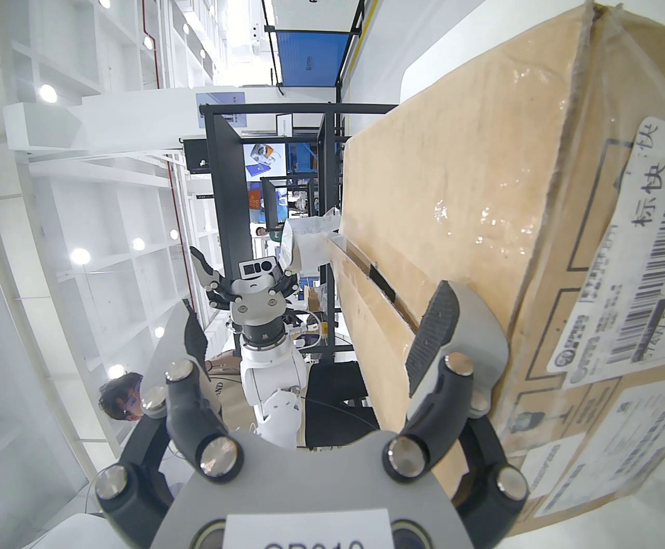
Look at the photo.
Query: I'd like to know the distance between the spot at (378, 110) and the spot at (77, 194). Give it in centimeters. Use a full sentence.
Result: The spot at (77, 194) lies at a distance from the spot at (378, 110) of about 429 cm.
Query: So how far away from us is the spot at (71, 386) in this picture, in centimeters? Use a full sentence.
Result: Along the camera's viewing axis, the spot at (71, 386) is 278 cm out.
Query: Can you tell me whether the spot at (128, 318) or the spot at (295, 358) is closer to the camera? Use a full sentence.
Result: Measured from the camera, the closer of the spot at (128, 318) and the spot at (295, 358) is the spot at (295, 358).
Query: Is the spot at (514, 485) farther from the camera than the spot at (378, 110), or is it the other way around? Use a full sentence.
Result: As for the spot at (514, 485) and the spot at (378, 110), the farther away is the spot at (378, 110).
Query: Estimate the distance between the camera and the spot at (295, 74). Give it in centimeters. Use a full sentence.
Result: In camera coordinates, the spot at (295, 74) has a depth of 340 cm.
Query: What is the distance between the camera and the spot at (77, 194), in centimeters? Use a full sentence.
Result: The estimated depth of the spot at (77, 194) from the camera is 315 cm.
Query: distance the spot at (295, 74) and the spot at (71, 386)
Give it in centimeters. Use a full sentence.
Result: In the real scene, the spot at (295, 74) and the spot at (71, 386) are separated by 486 cm, point to point.
